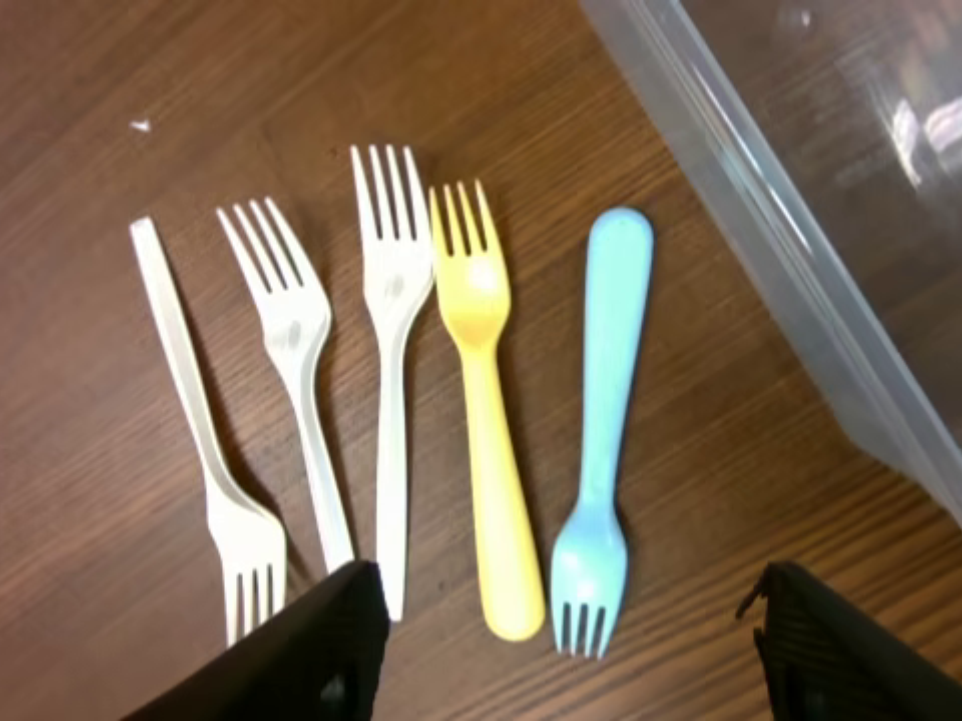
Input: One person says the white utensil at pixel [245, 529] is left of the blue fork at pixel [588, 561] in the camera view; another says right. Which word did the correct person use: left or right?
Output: Left.
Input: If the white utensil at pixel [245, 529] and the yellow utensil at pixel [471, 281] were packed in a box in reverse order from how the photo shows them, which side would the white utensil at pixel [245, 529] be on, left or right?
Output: Right.
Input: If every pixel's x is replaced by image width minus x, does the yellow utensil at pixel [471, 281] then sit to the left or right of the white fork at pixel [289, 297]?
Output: Left.
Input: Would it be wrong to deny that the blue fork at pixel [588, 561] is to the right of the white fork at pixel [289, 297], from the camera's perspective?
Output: Yes.
